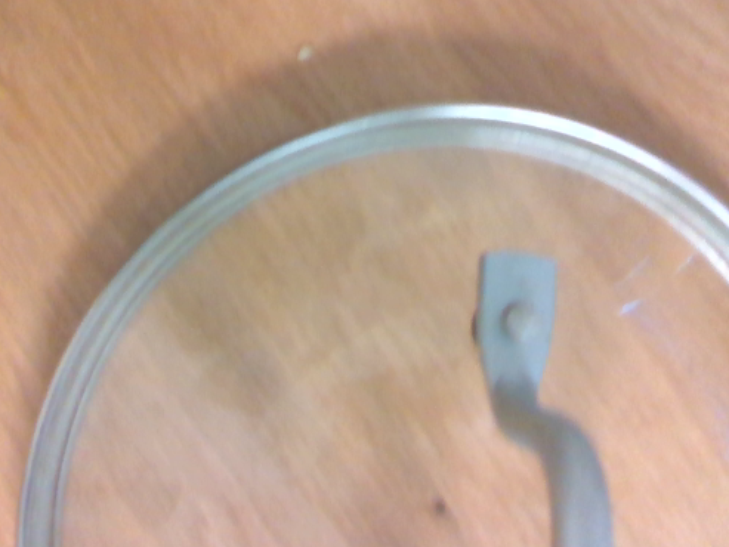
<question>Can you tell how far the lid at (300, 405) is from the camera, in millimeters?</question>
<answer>~177 mm</answer>
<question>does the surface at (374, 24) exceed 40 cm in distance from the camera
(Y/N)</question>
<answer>N</answer>
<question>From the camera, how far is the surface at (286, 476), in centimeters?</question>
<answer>~17.7 cm</answer>
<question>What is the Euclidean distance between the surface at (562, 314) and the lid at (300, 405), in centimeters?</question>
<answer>~5.6 cm</answer>
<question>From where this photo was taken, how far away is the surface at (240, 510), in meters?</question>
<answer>~0.175 m</answer>
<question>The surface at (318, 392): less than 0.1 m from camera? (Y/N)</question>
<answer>N</answer>
